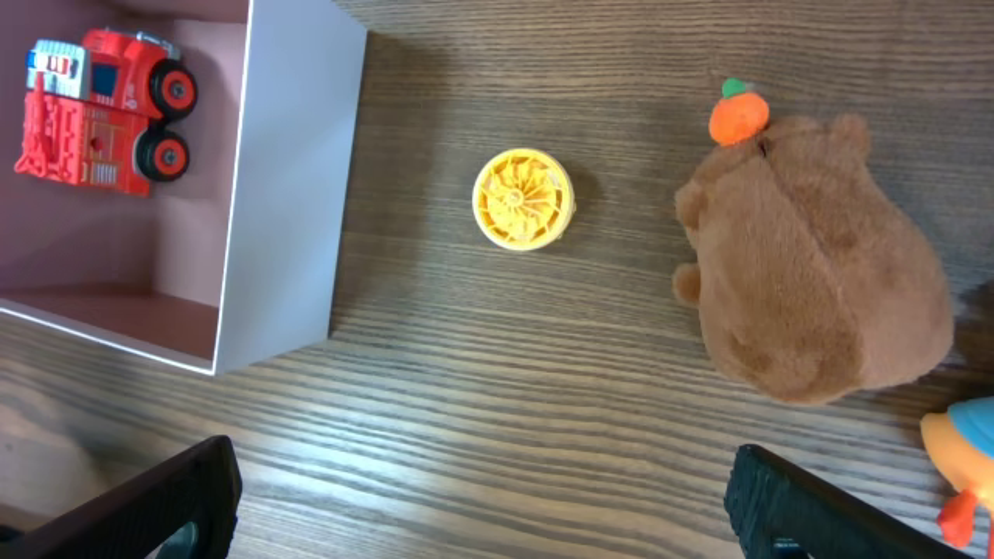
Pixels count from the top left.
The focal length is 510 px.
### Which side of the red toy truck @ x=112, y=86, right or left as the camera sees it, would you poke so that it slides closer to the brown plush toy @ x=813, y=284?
left

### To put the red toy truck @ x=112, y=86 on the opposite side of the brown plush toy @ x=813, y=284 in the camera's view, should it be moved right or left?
right

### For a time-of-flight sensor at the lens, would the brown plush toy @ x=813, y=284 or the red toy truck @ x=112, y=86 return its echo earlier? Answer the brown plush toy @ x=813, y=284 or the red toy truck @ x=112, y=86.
the brown plush toy

